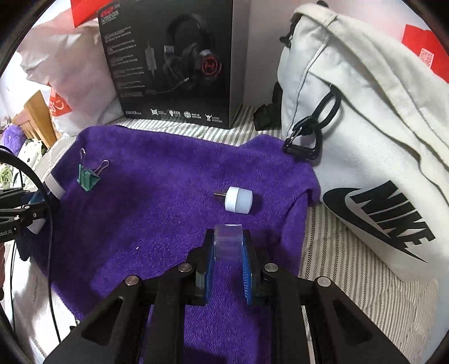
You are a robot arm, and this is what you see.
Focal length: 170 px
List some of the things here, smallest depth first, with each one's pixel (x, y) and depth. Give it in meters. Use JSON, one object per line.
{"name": "black carabiner", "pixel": [309, 125], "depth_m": 0.112}
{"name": "green binder clip", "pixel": [87, 179], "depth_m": 0.166}
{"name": "purple towel", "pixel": [154, 203], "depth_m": 0.167}

